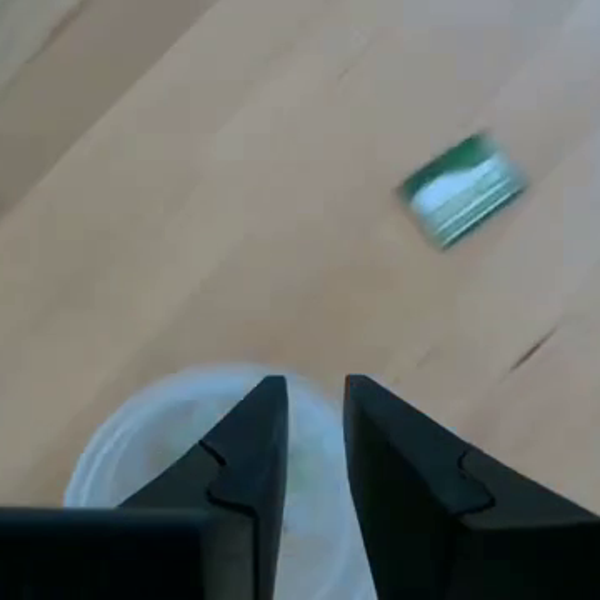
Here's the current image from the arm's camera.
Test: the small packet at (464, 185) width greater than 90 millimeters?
nope

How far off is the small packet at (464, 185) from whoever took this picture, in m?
around 0.273 meters

